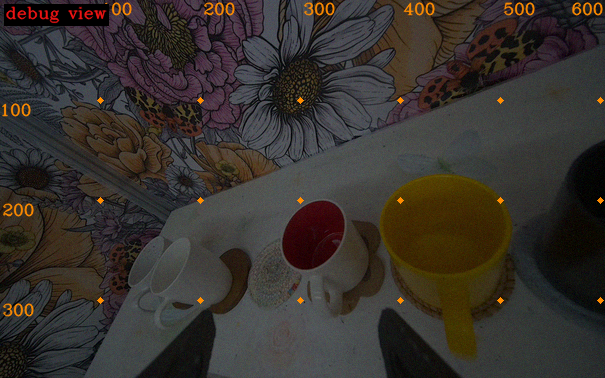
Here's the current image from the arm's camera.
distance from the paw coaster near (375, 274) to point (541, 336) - 13.4cm
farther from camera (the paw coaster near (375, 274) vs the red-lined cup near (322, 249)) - the red-lined cup
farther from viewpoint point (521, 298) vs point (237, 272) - point (237, 272)
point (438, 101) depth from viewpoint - 37.0cm
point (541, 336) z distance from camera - 16.9cm
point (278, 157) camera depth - 52.2cm
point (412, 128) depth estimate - 35.5cm
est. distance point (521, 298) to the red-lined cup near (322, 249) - 19.7cm
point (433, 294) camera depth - 16.5cm
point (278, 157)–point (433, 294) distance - 42.1cm
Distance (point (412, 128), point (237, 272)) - 38.1cm
